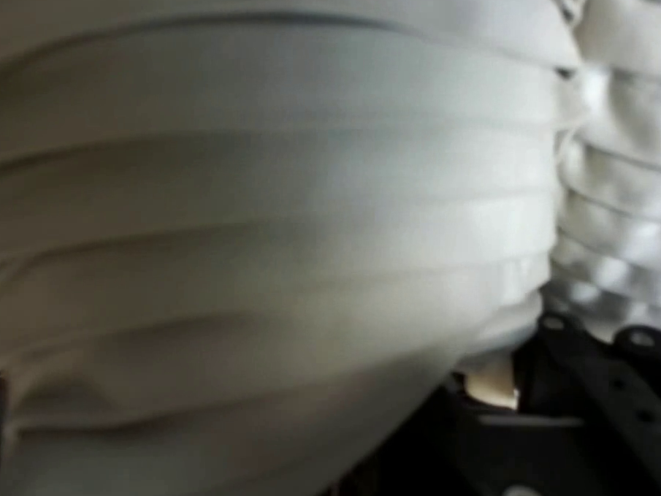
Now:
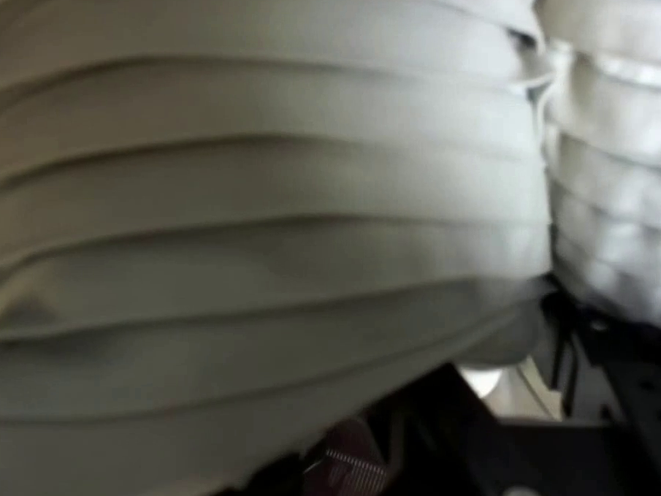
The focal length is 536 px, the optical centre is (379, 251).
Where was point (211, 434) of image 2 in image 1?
on the gripper
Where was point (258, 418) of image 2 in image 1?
on the gripper
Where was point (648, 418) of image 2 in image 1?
on the gripper
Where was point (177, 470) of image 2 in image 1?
on the gripper
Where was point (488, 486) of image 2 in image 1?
on the gripper
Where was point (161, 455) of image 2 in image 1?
on the gripper
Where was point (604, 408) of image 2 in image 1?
on the gripper
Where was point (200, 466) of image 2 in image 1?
on the gripper
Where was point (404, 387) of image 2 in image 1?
on the gripper
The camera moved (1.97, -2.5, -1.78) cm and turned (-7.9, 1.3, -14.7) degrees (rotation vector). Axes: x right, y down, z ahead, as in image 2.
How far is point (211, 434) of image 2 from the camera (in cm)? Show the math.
In image 1: it moves with the camera, so can't triangulate
Depth ≈ 8.8 cm
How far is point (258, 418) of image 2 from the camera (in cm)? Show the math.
In image 1: it moves with the camera, so can't triangulate
Depth ≈ 9.2 cm
